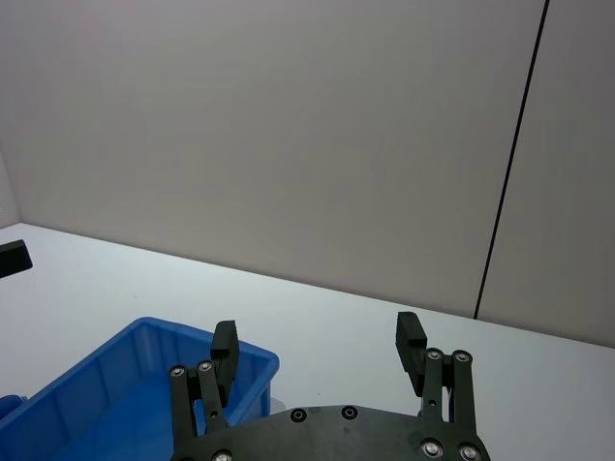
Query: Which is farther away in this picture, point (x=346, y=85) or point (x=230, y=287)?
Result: Point (x=230, y=287)
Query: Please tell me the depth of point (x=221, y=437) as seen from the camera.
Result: 9.8 centimetres
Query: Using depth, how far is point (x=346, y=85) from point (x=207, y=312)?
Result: 38.2 centimetres
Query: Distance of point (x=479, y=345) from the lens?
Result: 50.9 centimetres
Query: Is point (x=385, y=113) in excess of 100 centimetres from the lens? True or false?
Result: False
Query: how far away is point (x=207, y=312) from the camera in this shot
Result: 57.0 centimetres
